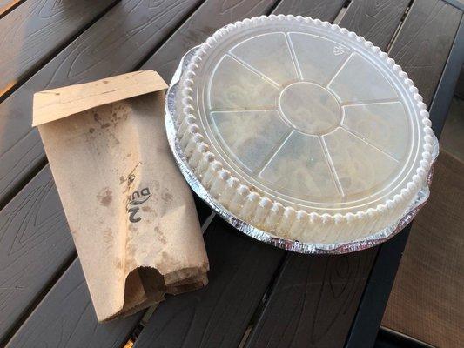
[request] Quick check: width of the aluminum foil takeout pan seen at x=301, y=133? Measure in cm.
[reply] 23.2 cm
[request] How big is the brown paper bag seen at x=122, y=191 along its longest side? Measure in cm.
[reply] 18.2 cm
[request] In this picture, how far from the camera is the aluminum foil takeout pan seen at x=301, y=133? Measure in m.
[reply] 0.527 m
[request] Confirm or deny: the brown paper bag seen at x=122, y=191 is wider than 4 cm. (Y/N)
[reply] Y
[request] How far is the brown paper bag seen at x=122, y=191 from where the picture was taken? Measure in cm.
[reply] 51.0 cm
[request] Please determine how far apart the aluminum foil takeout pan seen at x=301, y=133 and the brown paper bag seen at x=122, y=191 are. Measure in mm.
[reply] 154 mm
